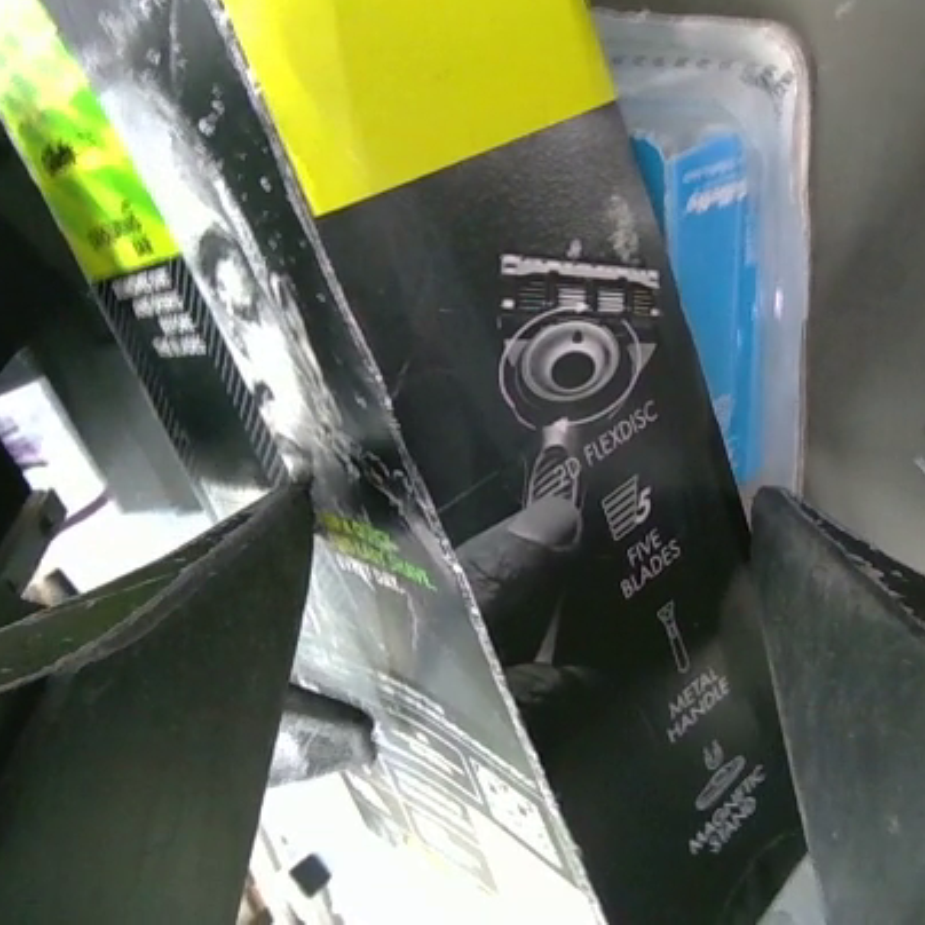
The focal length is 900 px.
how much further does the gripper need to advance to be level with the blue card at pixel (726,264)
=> approximately 0.024 metres
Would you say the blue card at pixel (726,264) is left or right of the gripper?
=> right
